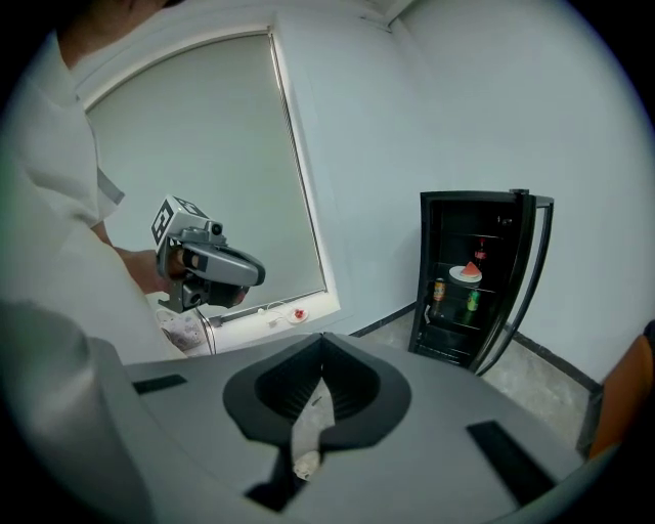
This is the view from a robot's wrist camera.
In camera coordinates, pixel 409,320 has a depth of 47.7 inches.
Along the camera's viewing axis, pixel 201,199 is 29.5 inches out.
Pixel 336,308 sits 40.9 inches from the camera.
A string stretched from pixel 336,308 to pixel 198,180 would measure 47.7 inches.
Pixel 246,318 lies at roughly 43.0 inches from the camera.
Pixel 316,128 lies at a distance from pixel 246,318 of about 53.2 inches.
